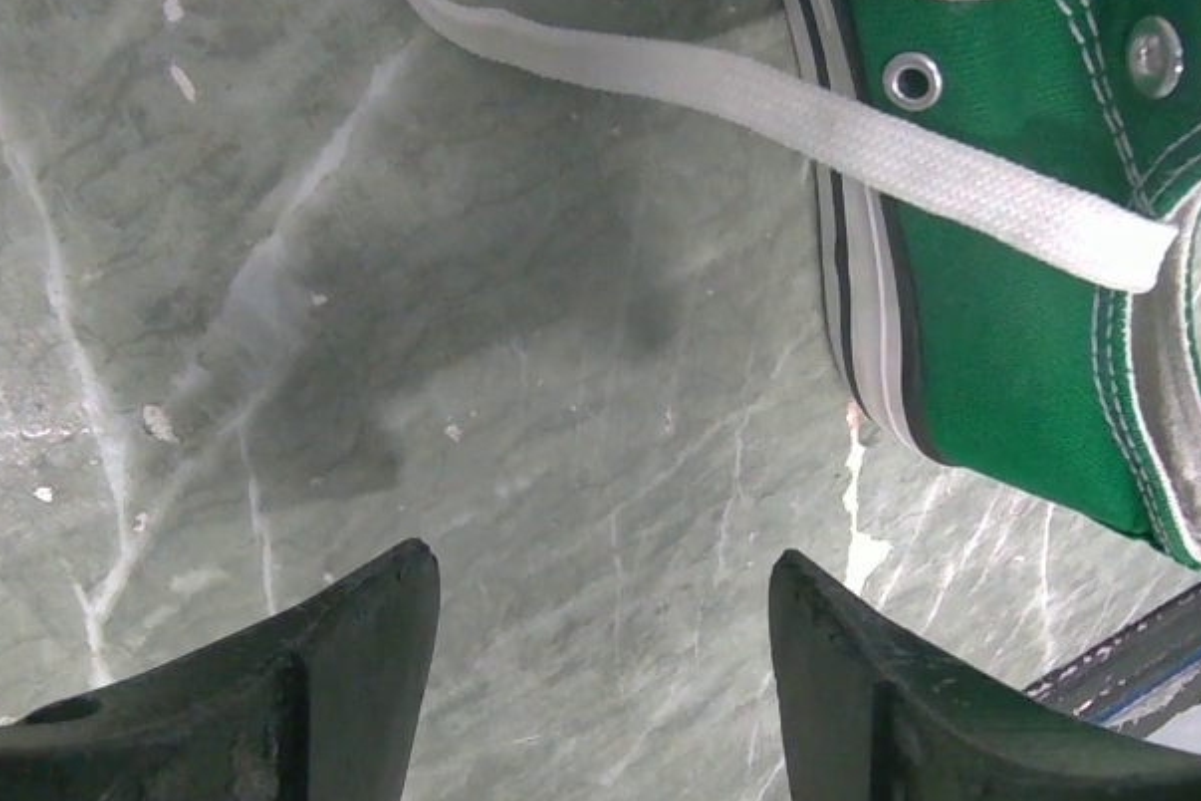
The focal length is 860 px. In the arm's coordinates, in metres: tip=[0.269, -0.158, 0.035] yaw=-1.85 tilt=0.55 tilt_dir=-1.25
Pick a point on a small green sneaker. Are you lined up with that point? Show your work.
Small green sneaker: at (1022, 110)
Spot straight below the gripper: (533, 460)
Gap right in the picture ~ 0.057 m
Gap up in the picture ~ 0.073 m
Picture right, in the arm's axes = (cos(yaw), sin(yaw)) = (cos(-1.85), sin(-1.85)) = (-0.276, -0.961)
Picture up, in the arm's axes = (-sin(yaw), cos(yaw)) = (0.961, -0.276)
Move = gap right * picture right + gap up * picture up = 0.057 * (-0.276, -0.961) + 0.073 * (0.961, -0.276) = (0.054, -0.075) m
Goal = tip + move = (0.269, -0.158) + (0.054, -0.075) = (0.323, -0.233) m
Distance to move = sqrt(0.054**2 + (-0.075)**2) = 0.092 m
Lined up (within 0.02 m)? 0.092 >= 0.02, so no
